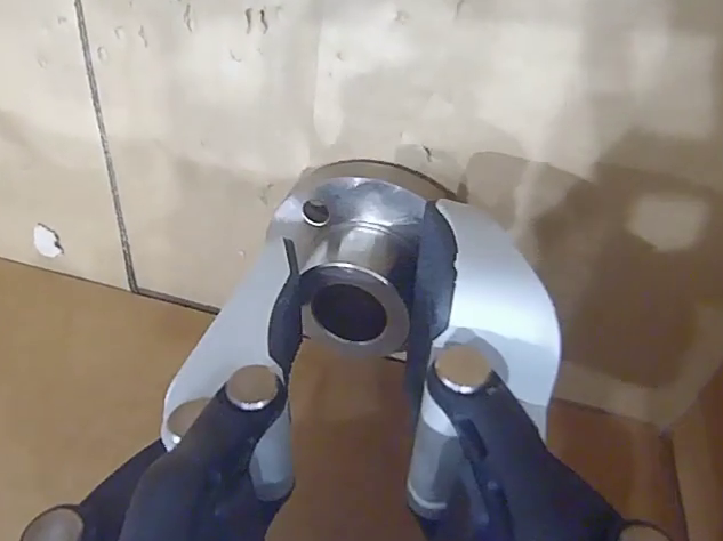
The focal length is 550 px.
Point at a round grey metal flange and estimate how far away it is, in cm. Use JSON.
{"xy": [351, 219], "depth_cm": 14.8}
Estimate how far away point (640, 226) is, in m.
0.14
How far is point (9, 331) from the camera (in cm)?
17.9
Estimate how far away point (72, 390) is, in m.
0.17
